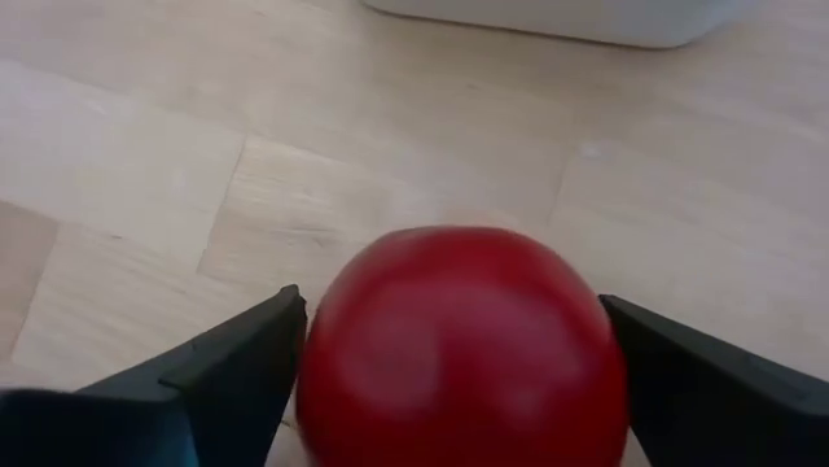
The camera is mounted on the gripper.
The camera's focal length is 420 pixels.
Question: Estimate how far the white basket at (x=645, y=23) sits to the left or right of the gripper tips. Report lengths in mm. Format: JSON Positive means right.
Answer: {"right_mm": 52}

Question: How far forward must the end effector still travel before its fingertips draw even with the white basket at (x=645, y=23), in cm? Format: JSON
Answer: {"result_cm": 3.1}

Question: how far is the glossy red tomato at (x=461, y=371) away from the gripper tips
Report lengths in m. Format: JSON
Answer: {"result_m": 0.038}

